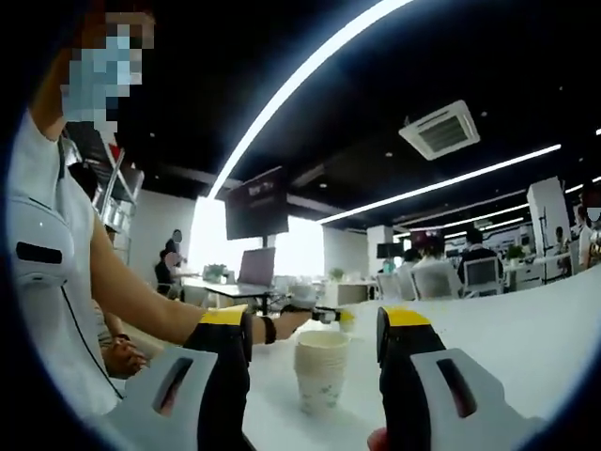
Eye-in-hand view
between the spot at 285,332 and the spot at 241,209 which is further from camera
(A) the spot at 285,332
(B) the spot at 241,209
(B) the spot at 241,209
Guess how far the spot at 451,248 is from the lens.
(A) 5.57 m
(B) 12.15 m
(A) 5.57 m
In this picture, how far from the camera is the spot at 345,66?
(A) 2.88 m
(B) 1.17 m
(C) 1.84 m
(C) 1.84 m
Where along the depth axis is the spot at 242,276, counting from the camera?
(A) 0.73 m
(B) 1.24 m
(B) 1.24 m
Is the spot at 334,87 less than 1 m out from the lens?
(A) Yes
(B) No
(B) No
